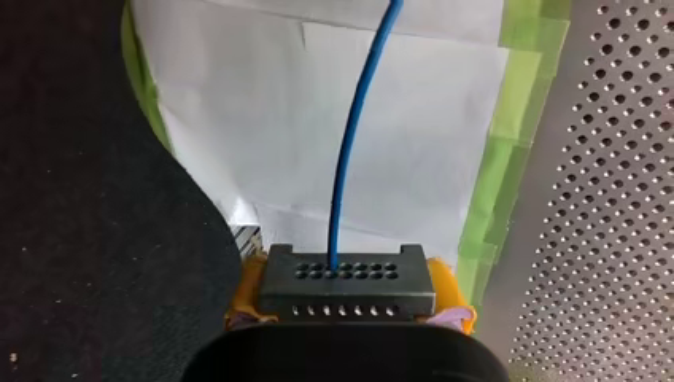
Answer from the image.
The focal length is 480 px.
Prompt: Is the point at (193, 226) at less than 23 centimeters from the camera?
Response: No.

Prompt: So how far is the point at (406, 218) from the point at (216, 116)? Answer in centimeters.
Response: About 24.8 centimeters.

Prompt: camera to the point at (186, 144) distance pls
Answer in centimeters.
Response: About 59.3 centimeters.

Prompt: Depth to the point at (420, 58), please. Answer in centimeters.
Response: About 43.8 centimeters.

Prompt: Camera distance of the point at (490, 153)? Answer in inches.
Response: About 18.3 inches.

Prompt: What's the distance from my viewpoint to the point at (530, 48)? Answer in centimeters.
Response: About 40.2 centimeters.

